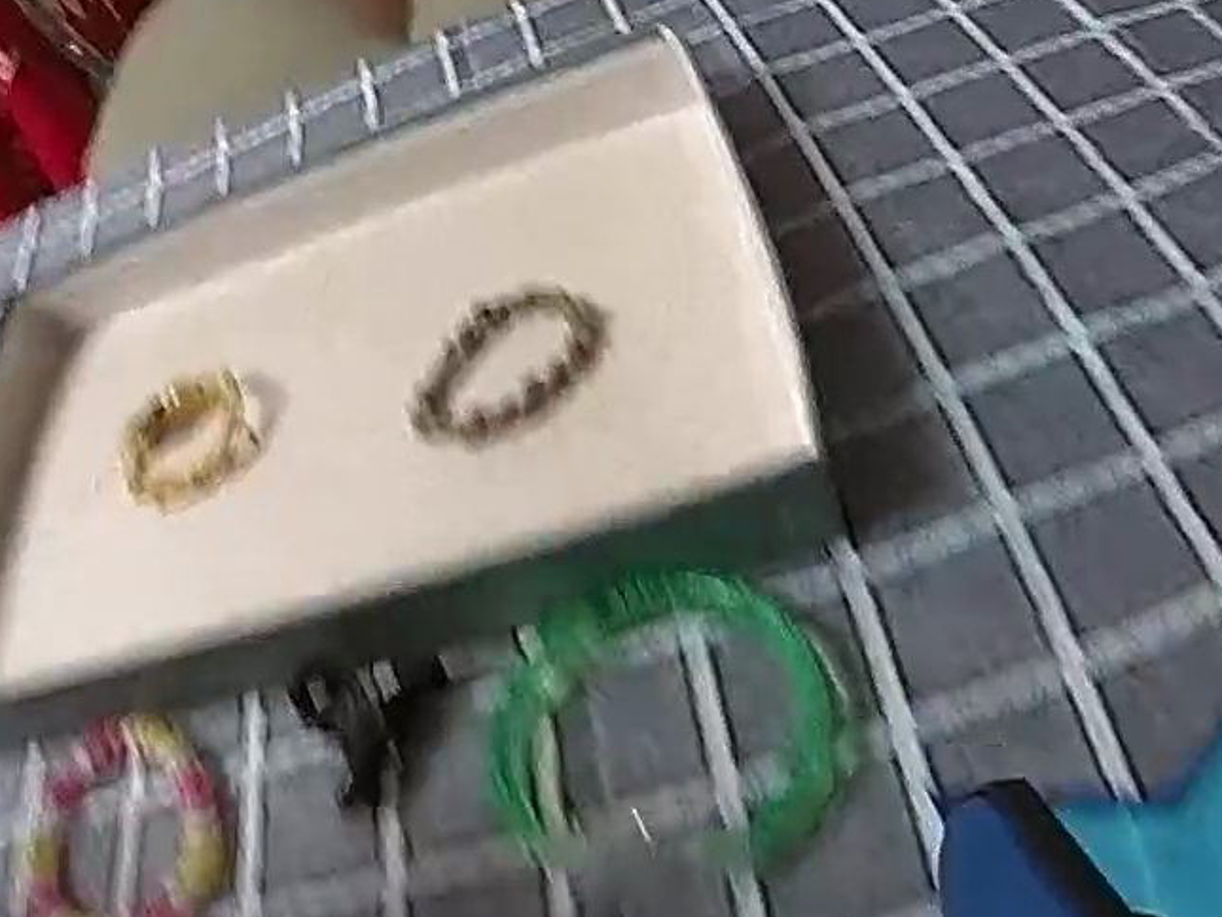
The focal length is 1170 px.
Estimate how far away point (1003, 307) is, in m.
0.286
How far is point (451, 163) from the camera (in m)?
0.423
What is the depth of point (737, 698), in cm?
25.0
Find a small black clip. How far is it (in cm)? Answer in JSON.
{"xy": [357, 705], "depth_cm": 27.5}
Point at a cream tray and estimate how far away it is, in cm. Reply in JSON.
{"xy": [52, 603], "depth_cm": 37.0}
